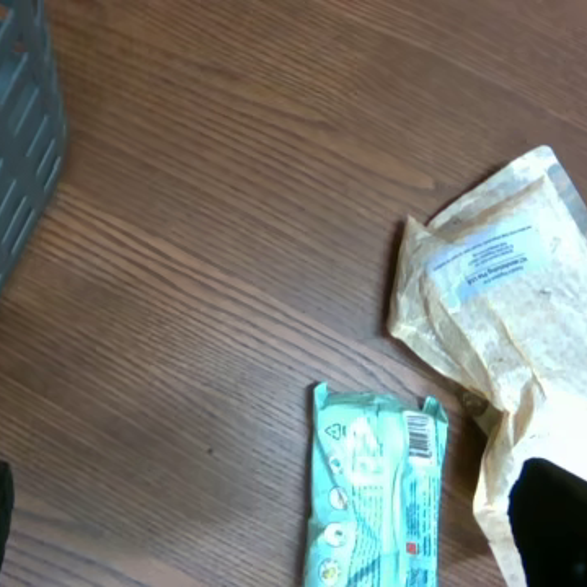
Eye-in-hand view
<question>Tell me whether the beige pouch at x=522, y=312 is left or right of the end effector.</question>
<answer>right</answer>
<question>Right or left: which way to slide the gripper toward the teal packet at x=377, y=454?</question>
<answer>right</answer>
<question>What's the z-distance of the teal packet at x=377, y=454 from the camera? Measure in cm.</question>
<answer>29.2 cm</answer>
<question>remaining TCP advance to the beige pouch at x=522, y=312? Measure in cm.</question>
<answer>18.6 cm</answer>
